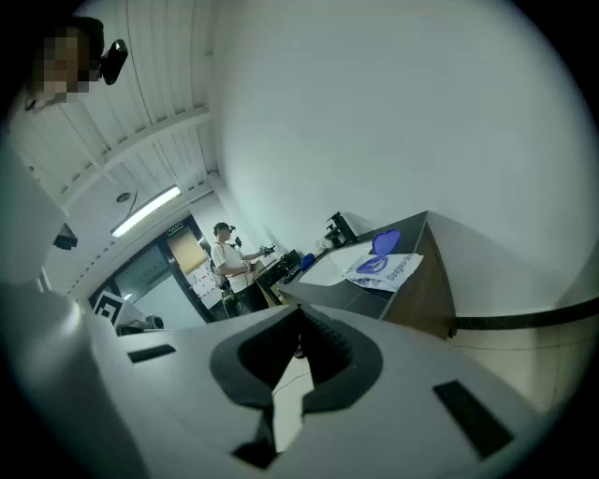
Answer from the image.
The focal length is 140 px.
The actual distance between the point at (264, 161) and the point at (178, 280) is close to 2.98 meters.
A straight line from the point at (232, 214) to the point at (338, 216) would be 2.36 meters long.
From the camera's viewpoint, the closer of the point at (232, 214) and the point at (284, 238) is the point at (284, 238).
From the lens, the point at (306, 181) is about 0.88 meters away.
